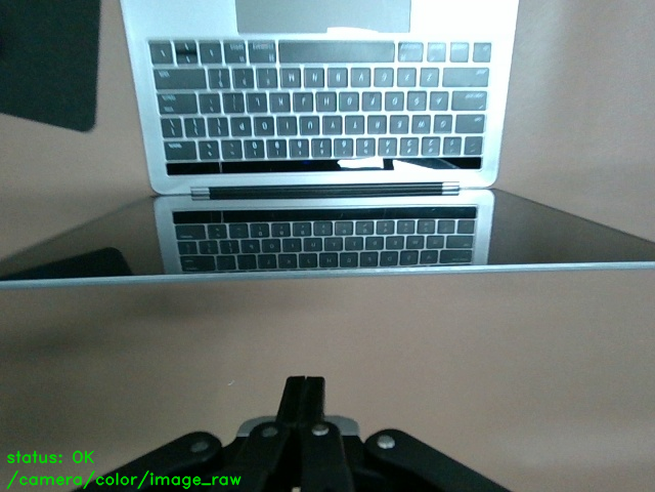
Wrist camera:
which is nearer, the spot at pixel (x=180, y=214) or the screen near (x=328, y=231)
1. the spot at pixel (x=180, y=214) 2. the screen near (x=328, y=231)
2
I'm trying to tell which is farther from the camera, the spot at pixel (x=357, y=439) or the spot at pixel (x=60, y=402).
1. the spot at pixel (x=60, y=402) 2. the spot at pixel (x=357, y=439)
1
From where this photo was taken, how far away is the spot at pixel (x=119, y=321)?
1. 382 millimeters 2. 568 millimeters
1
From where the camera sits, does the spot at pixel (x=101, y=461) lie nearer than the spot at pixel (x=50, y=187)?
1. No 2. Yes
1
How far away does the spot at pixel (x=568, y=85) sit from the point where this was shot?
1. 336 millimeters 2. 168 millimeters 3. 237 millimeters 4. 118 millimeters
1
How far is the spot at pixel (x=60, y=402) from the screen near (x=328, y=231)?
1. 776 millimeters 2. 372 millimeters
2
